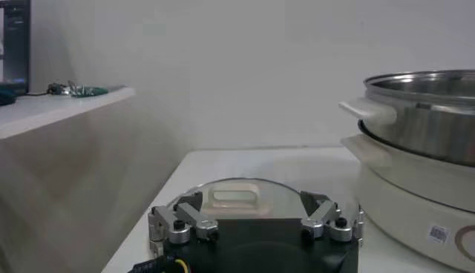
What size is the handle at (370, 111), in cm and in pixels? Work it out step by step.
True size ≈ 8.6 cm
Edge pixels: (340, 102), (396, 119)
Size in the image = sqrt((396 - 340)^2 + (119 - 102)^2) = 59 px
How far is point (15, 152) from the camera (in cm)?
81.6
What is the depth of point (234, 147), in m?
0.742
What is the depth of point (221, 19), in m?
0.625
